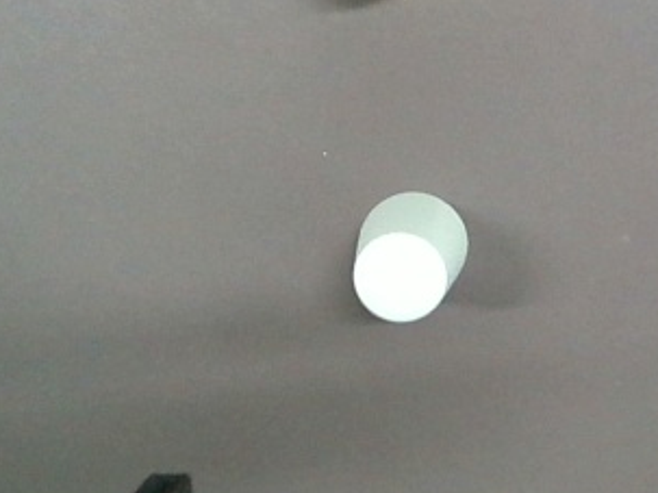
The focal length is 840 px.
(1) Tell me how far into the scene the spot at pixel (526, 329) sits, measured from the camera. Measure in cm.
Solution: 58.7
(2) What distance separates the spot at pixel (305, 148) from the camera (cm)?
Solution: 58.8
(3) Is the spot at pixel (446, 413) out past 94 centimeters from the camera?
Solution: no
